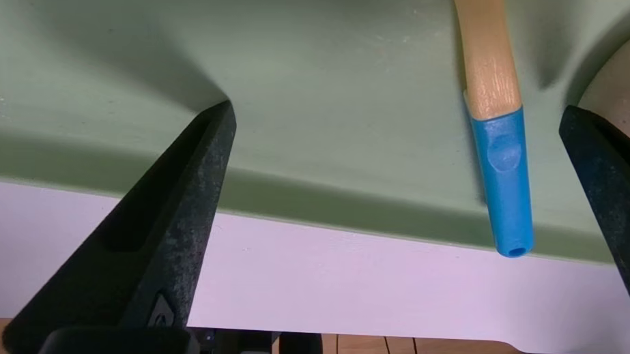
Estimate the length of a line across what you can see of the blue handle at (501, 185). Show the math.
Actual span: about 1.3 cm
Edges: (485, 188), (528, 181)
Apparent span = sqrt((528 - 485)^2 + (188 - 181)^2) = 44 px
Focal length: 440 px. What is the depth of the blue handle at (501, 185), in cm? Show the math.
Distance from the camera = focal length * actual span / apparent span = 440 * 1.3 / 44 = 13.0 cm
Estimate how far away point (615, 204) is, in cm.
9.5
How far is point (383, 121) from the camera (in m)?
0.13
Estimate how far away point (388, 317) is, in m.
0.24
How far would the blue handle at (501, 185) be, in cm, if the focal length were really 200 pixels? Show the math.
Distance from the camera = focal length * actual span / apparent span = 200 * 1.3 / 44 = 5.9 cm
